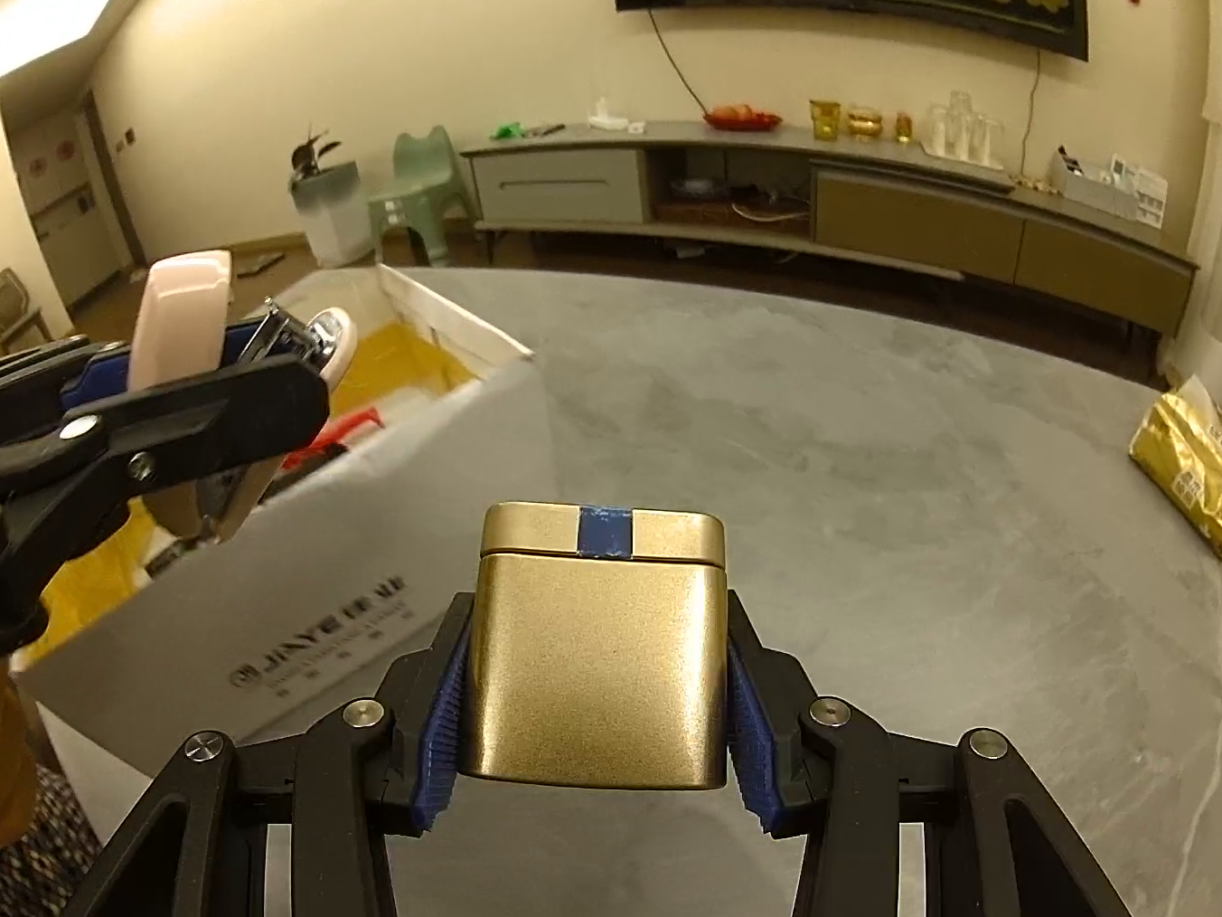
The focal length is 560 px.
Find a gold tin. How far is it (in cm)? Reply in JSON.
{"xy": [599, 619], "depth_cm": 9.4}
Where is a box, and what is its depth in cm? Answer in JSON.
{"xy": [343, 570], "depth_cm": 22.5}
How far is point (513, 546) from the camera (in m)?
0.100
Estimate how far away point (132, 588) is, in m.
0.310
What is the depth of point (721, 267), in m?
1.627
